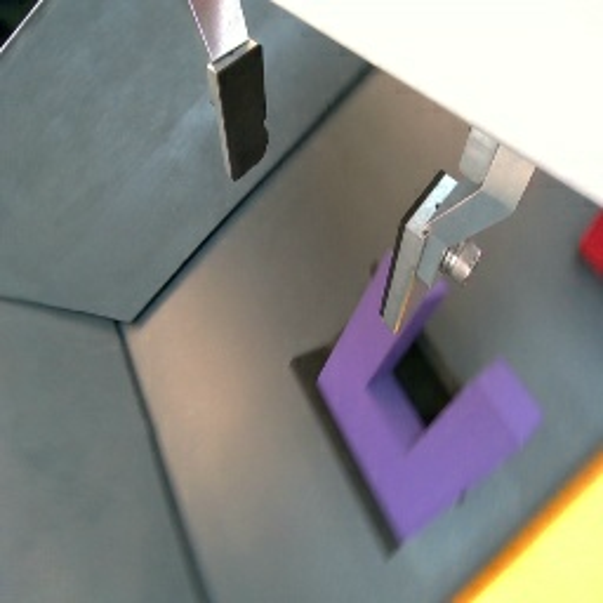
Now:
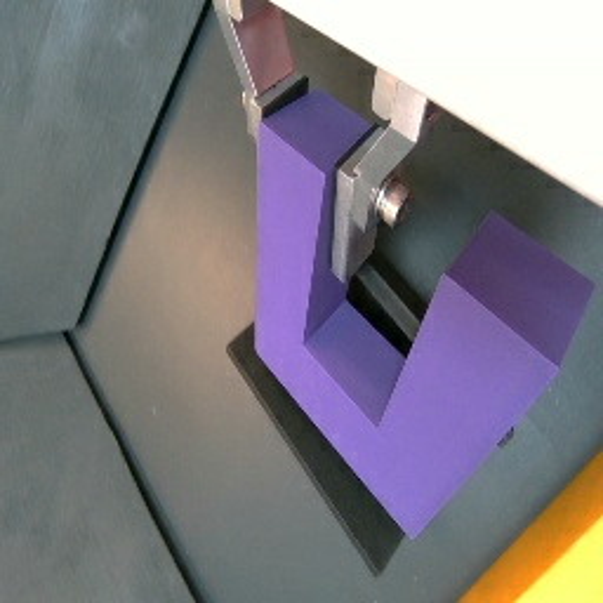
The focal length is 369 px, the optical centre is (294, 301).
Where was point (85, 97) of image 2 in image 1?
[208, 154]
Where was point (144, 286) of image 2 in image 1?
[208, 307]
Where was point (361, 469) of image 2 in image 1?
[394, 468]
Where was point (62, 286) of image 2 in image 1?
[134, 283]
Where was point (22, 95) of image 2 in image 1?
[164, 134]
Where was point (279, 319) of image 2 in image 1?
[355, 342]
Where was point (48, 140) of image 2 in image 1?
[169, 171]
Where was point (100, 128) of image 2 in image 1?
[210, 179]
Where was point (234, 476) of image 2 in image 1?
[258, 483]
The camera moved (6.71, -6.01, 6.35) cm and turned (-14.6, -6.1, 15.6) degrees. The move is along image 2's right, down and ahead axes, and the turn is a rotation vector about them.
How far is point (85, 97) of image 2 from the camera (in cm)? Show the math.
Match in image 1: (208, 154)
Lens distortion: small, but non-square pixels can throw off triangulation
Estimated depth ≈ 26.6 cm
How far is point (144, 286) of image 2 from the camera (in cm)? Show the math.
Match in image 1: (208, 307)
Lens distortion: small
With the camera's turn undone = (208, 307) rotated by (14.6, 6.1, -15.6) degrees = (239, 231)
Parallax in x = 239 - 144 = 95 px
Pixels from centre = 239 - 294 = -55 px
Depth = (focal length × move right - pixels from centre × move ahead) / parallax = (369 × 6.71 - (-55) × 6.35) / 95 = (2475.99 - (-349.25)) / 95 = 2825.24 / 95 = 29.7 cm
